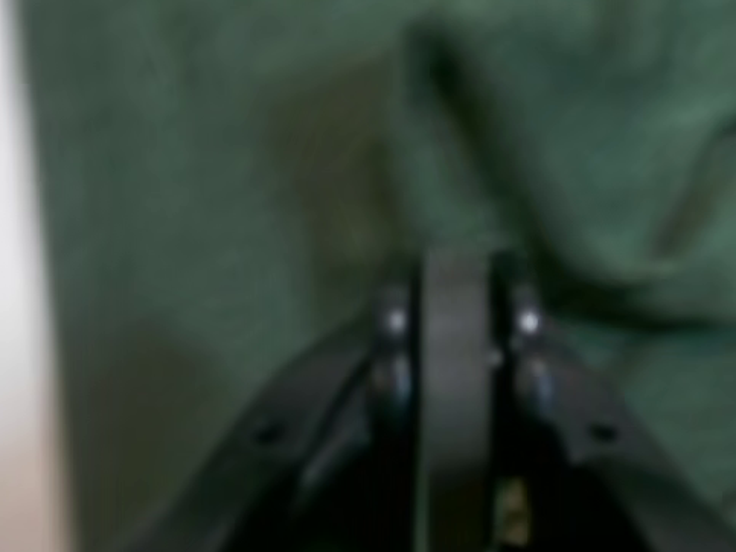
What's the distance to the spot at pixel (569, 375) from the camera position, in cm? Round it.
9
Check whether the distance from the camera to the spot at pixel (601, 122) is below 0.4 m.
yes
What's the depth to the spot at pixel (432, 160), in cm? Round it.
19
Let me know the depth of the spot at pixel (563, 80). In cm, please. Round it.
19
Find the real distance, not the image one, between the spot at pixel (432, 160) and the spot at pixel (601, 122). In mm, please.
40
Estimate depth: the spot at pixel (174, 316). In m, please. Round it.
0.19
